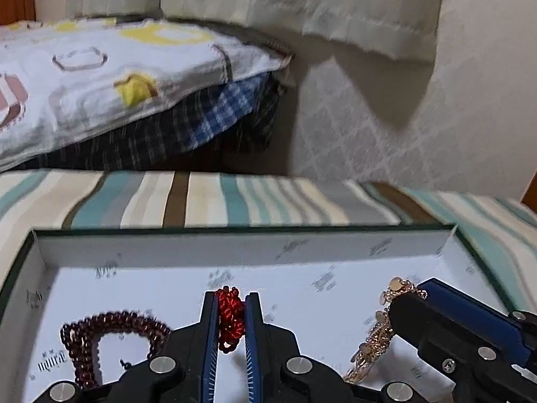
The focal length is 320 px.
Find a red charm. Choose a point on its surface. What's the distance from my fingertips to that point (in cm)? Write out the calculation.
Where the fingertips would meet: pixel (232, 307), depth ≈ 13.1 cm
Red charm: pixel (230, 307), depth ≈ 12.4 cm
Forward = object depth − fingertip depth = 12.4 − 13.1 = -0.7 cm
Right of the fingertips ≈ -0.1 cm
Down from the fingertips ≈ -0.2 cm
Total distance = √(forward² + right² + down²) = √((-0.7)² + (-0.1)² + (-0.2)²) = 0.7 cm
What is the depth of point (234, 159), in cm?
110.5
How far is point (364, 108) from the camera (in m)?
0.739
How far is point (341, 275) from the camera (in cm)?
22.2
